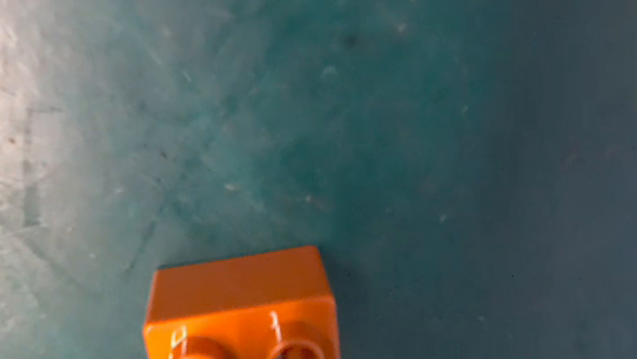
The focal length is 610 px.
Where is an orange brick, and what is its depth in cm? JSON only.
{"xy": [243, 339], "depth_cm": 9.8}
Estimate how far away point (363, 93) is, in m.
0.10
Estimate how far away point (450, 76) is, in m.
0.10
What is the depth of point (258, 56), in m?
0.10
